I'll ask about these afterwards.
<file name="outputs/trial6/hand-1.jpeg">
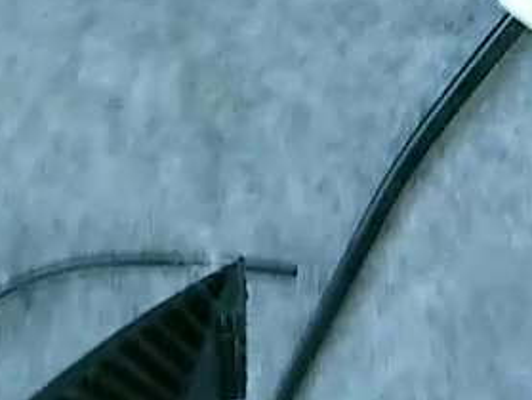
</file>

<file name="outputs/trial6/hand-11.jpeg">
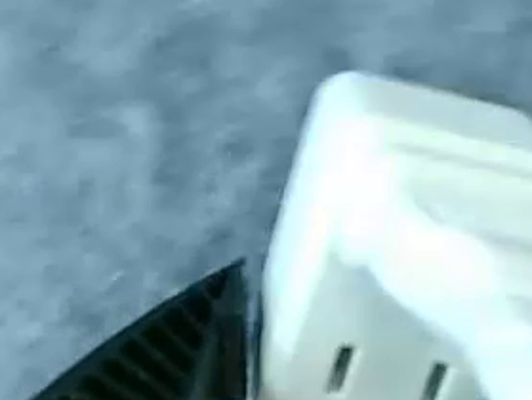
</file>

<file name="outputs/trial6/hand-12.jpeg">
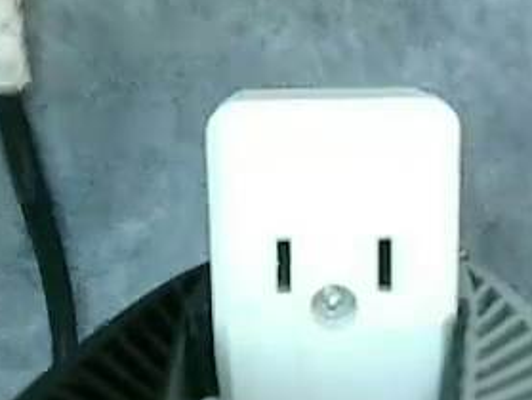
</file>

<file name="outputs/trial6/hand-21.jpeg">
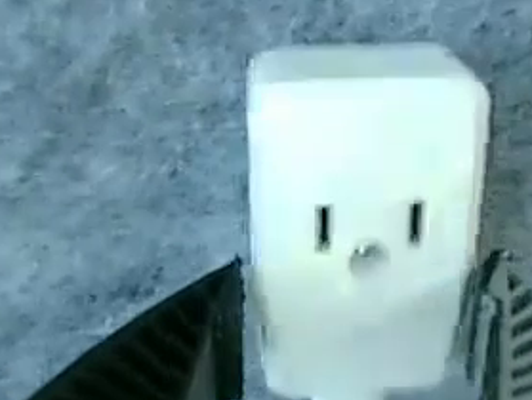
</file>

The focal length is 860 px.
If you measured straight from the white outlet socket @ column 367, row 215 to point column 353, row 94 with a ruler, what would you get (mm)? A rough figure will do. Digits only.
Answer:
17
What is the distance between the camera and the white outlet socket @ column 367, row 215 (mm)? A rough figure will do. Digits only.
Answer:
112
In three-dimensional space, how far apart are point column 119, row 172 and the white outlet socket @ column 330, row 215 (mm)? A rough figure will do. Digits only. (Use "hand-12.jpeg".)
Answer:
57
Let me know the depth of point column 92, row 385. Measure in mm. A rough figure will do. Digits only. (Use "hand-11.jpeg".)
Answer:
103
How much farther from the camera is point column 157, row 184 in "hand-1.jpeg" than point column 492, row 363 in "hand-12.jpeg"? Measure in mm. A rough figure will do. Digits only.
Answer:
100
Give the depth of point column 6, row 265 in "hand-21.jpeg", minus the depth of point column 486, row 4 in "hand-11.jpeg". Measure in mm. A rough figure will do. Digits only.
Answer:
32
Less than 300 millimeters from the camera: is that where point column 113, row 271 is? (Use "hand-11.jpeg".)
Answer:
Yes
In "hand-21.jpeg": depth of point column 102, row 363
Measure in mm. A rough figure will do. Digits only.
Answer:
105
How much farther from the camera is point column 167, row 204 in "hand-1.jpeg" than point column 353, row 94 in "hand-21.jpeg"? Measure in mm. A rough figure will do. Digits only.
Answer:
102
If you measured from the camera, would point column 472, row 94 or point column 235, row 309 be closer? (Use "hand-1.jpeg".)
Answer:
point column 235, row 309
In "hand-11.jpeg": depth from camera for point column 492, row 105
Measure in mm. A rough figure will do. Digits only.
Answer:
102
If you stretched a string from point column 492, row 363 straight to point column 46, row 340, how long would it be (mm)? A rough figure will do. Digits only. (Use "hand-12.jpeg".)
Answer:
96
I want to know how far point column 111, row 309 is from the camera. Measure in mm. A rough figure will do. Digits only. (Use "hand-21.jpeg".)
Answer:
137
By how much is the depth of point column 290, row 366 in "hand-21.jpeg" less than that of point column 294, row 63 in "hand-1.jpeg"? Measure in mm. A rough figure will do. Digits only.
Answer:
66
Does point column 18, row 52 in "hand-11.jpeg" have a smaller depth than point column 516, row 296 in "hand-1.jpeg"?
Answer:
Yes
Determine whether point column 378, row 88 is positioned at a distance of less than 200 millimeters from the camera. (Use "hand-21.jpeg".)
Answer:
Yes
